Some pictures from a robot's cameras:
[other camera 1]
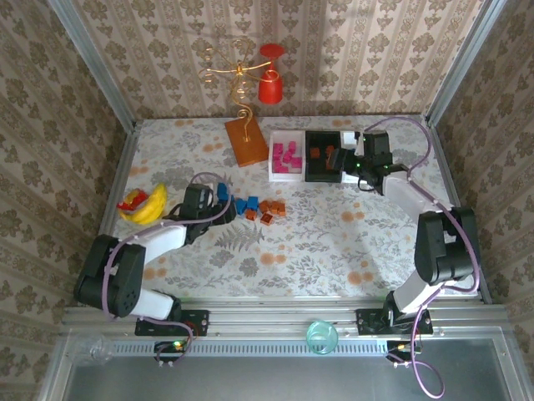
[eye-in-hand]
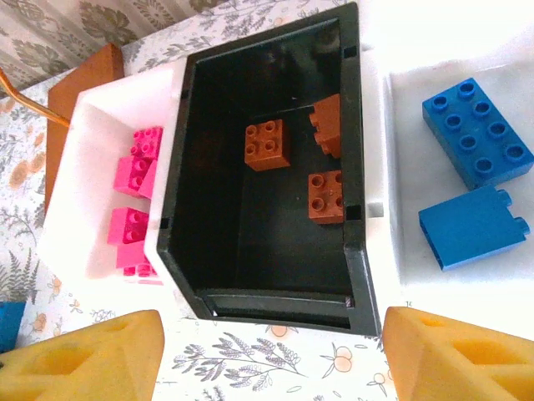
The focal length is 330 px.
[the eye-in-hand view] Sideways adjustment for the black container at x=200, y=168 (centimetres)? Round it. left 5
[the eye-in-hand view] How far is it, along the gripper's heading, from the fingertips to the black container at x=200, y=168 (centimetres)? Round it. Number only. 14
